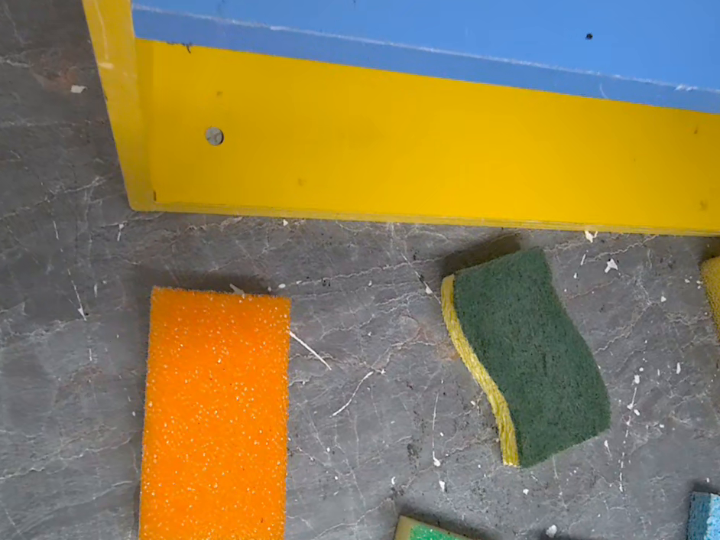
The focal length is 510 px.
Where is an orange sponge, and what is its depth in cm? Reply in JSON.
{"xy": [216, 418], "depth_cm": 24.8}
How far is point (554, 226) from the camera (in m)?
0.331
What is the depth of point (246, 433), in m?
0.250
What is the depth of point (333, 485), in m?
0.278
